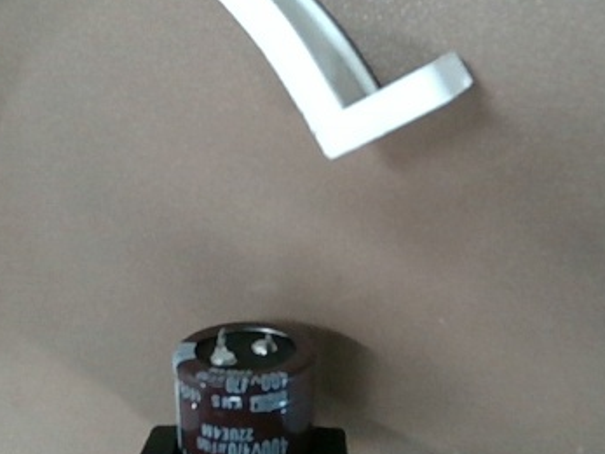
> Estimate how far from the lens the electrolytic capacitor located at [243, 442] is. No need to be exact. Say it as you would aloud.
Thirteen centimetres
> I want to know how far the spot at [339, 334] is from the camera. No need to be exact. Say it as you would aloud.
Sixteen centimetres
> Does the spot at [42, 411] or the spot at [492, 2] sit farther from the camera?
The spot at [42, 411]
